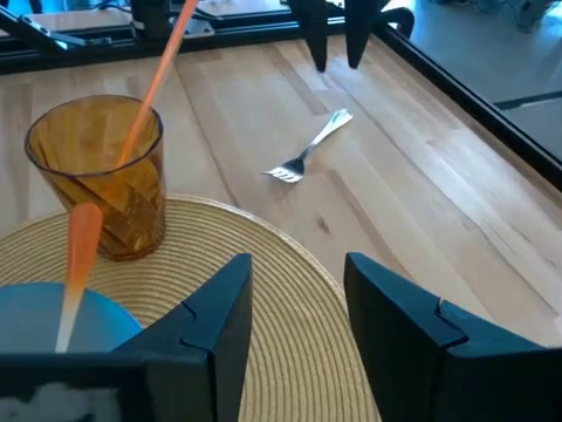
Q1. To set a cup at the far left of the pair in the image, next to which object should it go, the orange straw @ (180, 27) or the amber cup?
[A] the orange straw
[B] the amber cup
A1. B

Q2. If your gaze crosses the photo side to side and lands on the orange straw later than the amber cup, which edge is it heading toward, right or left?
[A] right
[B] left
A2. A

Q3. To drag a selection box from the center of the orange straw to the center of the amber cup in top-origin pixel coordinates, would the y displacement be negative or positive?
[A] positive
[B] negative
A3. A

